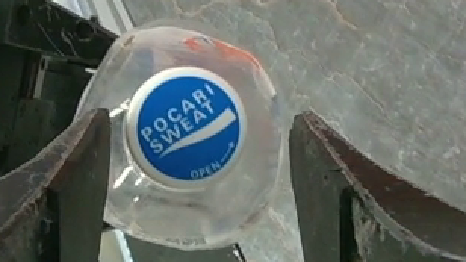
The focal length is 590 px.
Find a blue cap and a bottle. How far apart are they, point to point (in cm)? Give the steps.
Blue cap: at (185, 118), depth ≈ 14.2 cm
Bottle: at (198, 152), depth ≈ 14.1 cm
Difference across the image ≈ 0.8 cm
Depth difference = 14.2 - 14.1 = 0.1 cm
Distance = √(difference across the image² + depth difference²) = √(0.8² + 0.1²) = 0.8 cm
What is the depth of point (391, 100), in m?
0.39
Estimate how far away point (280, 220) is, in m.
0.44
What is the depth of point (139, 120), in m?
0.14
